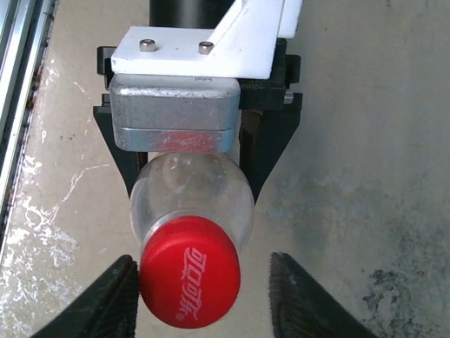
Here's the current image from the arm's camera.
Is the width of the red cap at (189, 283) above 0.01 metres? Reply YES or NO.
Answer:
YES
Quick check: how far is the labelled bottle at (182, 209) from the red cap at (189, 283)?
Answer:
~0.02 metres
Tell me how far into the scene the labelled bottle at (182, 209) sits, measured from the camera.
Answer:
It's 0.11 metres away.
